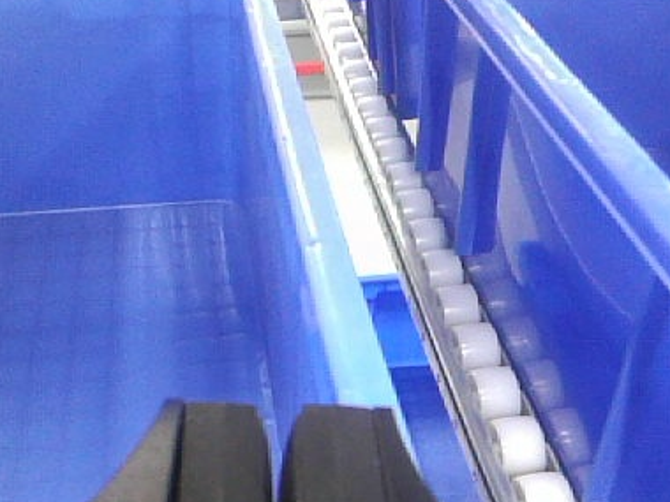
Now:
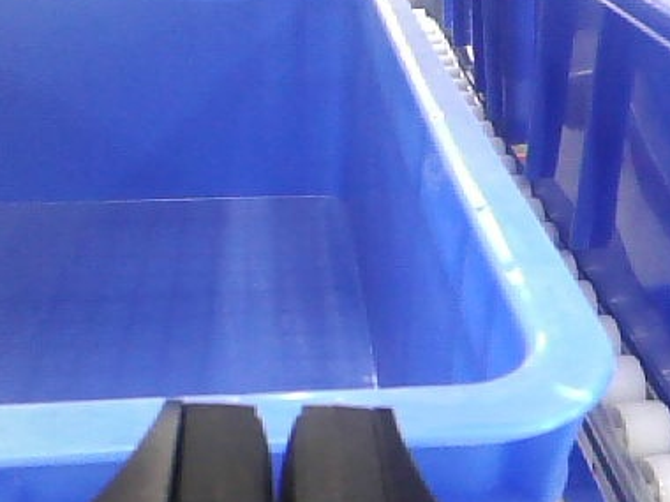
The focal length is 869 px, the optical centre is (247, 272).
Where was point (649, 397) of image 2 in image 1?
[523, 410]
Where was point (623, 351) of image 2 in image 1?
[501, 359]
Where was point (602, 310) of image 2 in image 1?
[483, 316]
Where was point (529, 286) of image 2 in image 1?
hidden
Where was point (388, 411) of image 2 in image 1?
on the gripper
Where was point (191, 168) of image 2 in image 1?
[86, 179]
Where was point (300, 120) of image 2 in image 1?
[193, 131]
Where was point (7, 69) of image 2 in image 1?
out of view
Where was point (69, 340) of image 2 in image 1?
out of view
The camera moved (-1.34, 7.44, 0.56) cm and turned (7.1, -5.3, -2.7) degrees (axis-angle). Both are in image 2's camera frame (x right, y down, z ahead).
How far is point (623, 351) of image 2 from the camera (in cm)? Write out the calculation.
Match in image 1: (501, 359)
Lens distortion: small
Without the rotation = (501, 359) rotated by (-7.1, 5.3, 2.7) degrees = (590, 489)
Parallax in y = 489 - 351 = 138 px
Pixels from centre = 489 - 272 = 217 px
Depth = (focal length × move down - pixels from centre × move ahead) / parallax = (869 × 7.44 - 217 × 0.56) / 138 = (6465.36 - 121.52) / 138 = 6343.84 / 138 = 46.0 cm
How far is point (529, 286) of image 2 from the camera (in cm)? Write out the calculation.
Match in image 1: hidden, so can't triangulate
Depth by eye ≈ 18.6 cm
